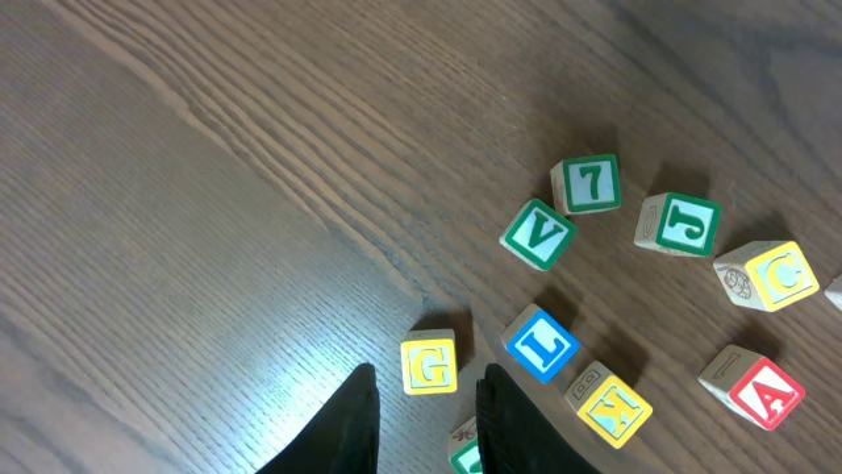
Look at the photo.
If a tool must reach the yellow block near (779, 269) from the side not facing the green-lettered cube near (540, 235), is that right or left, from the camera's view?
right
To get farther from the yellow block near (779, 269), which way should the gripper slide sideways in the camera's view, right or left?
left
